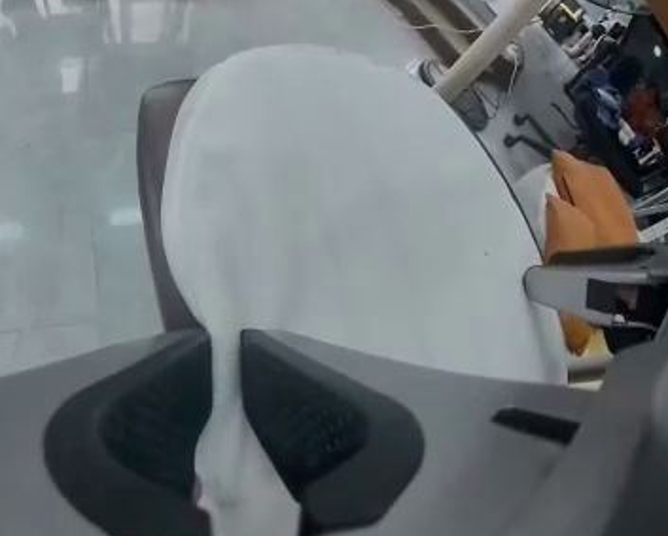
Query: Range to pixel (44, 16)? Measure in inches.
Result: about 14.4 in
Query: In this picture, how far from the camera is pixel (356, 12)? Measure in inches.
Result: about 46.3 in
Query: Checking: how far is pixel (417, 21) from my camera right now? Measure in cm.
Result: about 140.4 cm
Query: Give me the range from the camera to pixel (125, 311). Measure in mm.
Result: about 463 mm
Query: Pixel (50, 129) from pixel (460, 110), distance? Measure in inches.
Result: about 61.1 in
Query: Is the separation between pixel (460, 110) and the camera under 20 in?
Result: no
